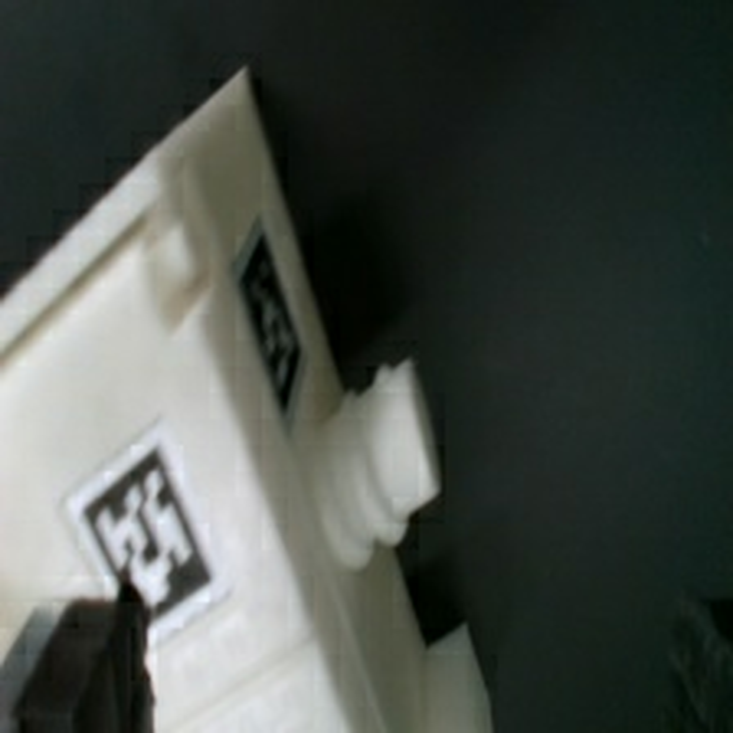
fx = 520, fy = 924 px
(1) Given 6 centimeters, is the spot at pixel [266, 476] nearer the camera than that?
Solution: no
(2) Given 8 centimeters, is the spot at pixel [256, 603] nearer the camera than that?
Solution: no
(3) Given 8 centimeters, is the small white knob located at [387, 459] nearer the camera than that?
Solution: no
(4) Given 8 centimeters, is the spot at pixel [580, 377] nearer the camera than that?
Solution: no
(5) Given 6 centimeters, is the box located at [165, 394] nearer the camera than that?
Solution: no
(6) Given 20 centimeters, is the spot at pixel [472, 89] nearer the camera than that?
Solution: yes
